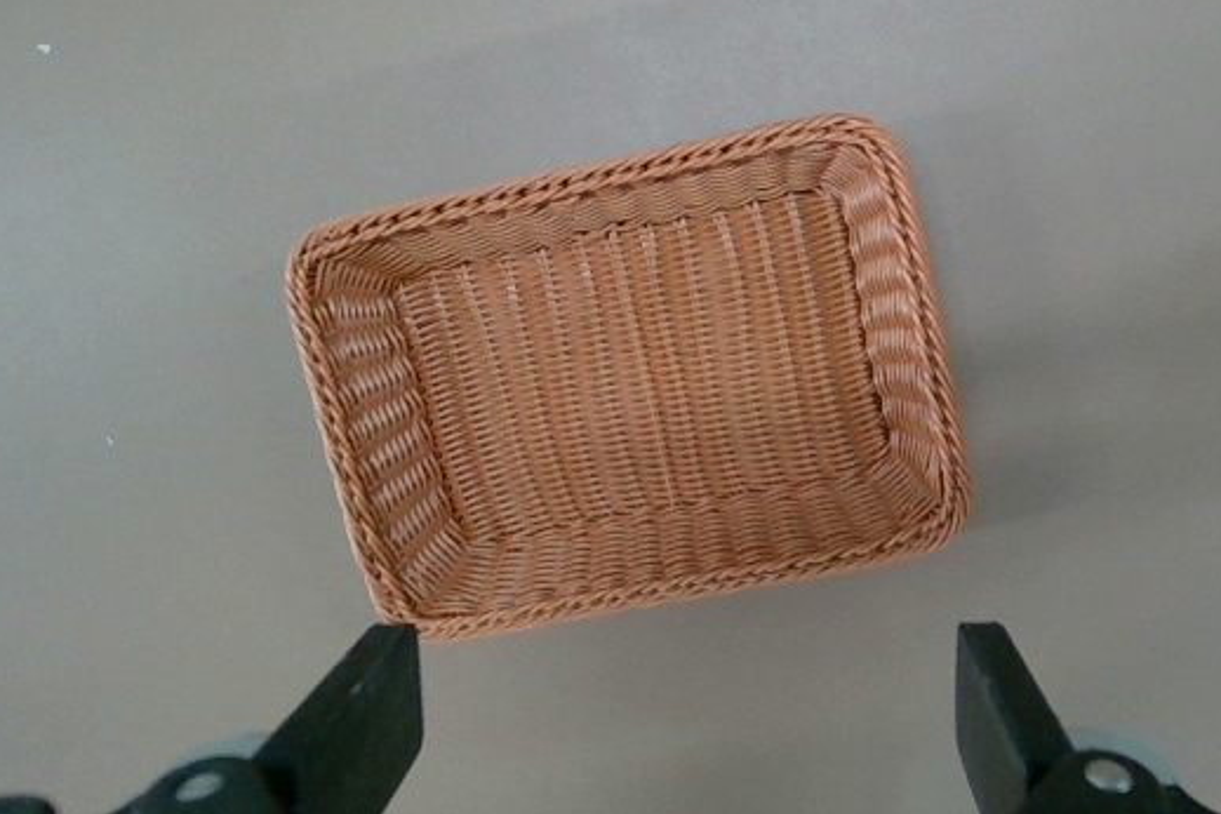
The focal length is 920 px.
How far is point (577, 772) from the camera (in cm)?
58.2
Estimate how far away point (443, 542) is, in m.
0.550
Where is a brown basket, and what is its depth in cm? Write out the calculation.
Position in the image: (634, 382)
Endpoints: (328, 451), (937, 319)
Size in pixels = sqrt((937 - 328)**2 + (451 - 319)**2) = 623 px
True size ~ 33.9 cm
Distance from the camera = focal length * true size / size in pixels = 920 * 33.9 / 623 = 50.1 cm
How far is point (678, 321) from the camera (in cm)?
54.3
